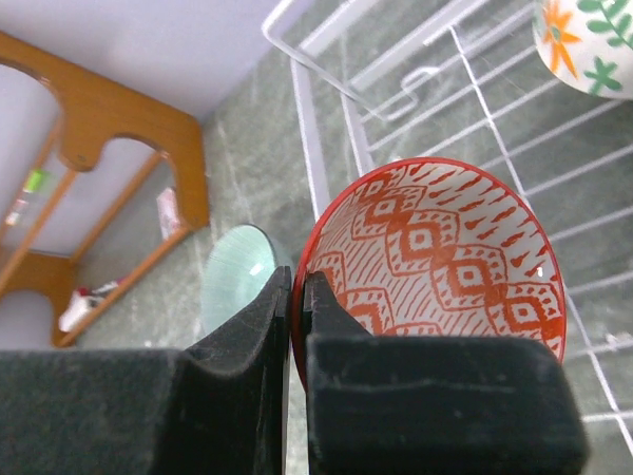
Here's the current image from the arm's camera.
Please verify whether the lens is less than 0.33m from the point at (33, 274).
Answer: no
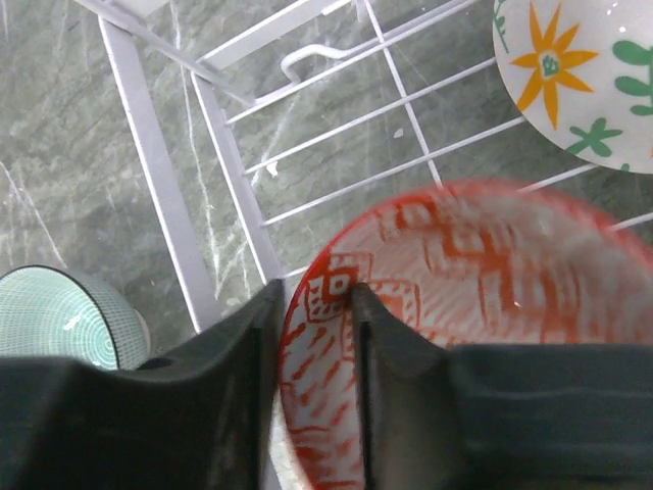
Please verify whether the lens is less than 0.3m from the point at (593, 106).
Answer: yes
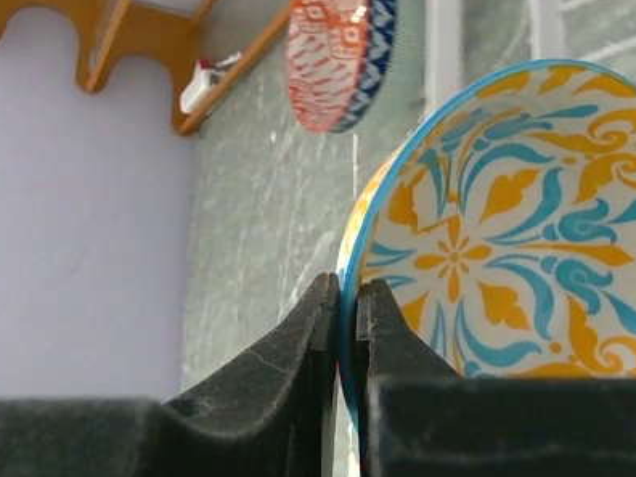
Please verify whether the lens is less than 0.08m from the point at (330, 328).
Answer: no
